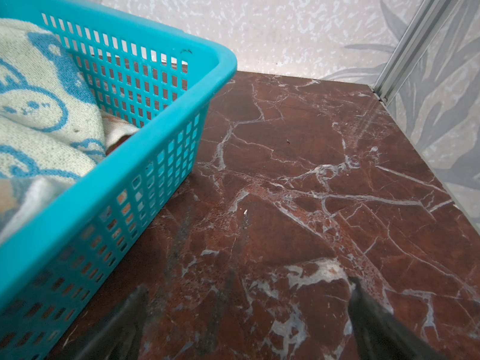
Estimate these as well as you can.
To face the teal basket located at <155, 73> head-on, the hand should translate 8.1 cm to the left and 8.7 cm up.
In the camera picture, the jaws need to travel toward the cloth located at <39, 135> by going up.
Relative to the gripper, the cloth located at <39, 135> is on the left.
